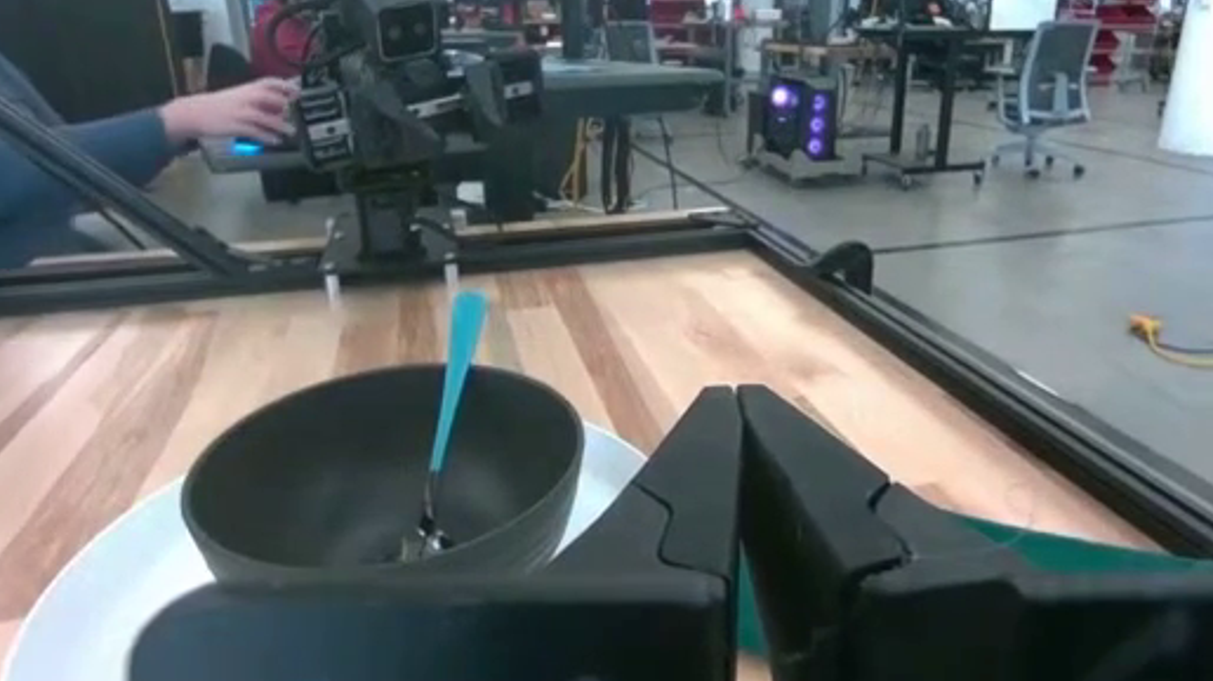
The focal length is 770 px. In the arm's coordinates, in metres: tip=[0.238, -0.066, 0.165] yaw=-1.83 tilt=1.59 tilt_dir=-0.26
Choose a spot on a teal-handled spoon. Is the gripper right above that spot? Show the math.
Teal-handled spoon: pixel (453, 385)
Spot straight below the gripper: below the picture
Offset right in the picture ≈ -0.102 m
Offset up in the picture ≈ 0.221 m
Picture right, in the arm's axes = (cos(yaw), sin(yaw)) = (cos(-1.83), sin(-1.83)) = (-0.256, -0.967)
Picture up, in the arm's axes = (-sin(yaw), cos(yaw)) = (0.967, -0.256)
Move = offset right * picture right + offset up * picture up = -0.102 * (-0.256, -0.967) + 0.221 * (0.967, -0.256) = (0.240, 0.042) m
New position = tip + move = (0.238, -0.066) + (0.240, 0.042) = (0.478, -0.024) m
Distance to move = sqrt(0.240^2 + 0.042^2) = 0.244 m
Lined up (within 0.02 m)? 0.244 >= 0.02, so no
